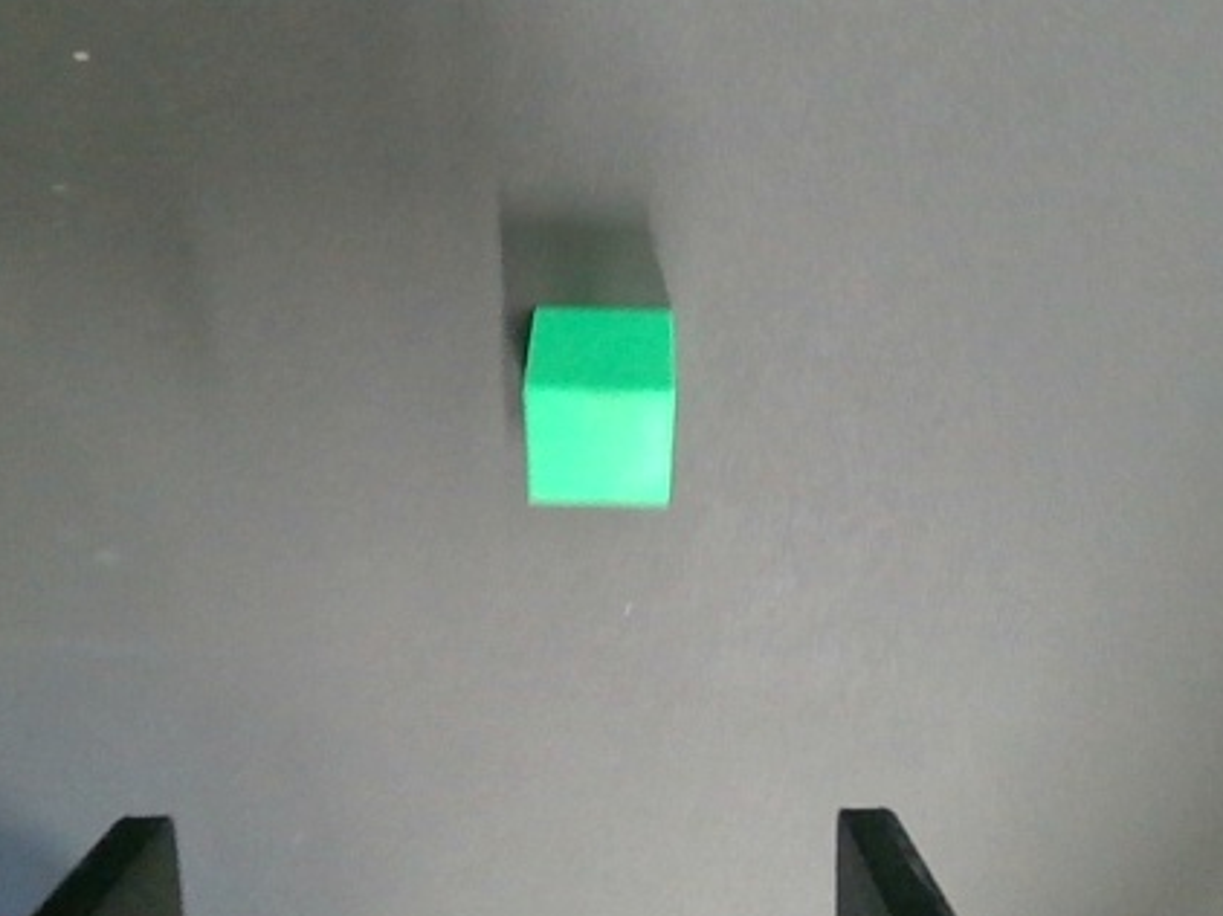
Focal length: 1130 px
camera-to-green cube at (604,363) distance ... 263mm
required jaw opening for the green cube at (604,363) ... 34mm
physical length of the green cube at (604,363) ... 48mm
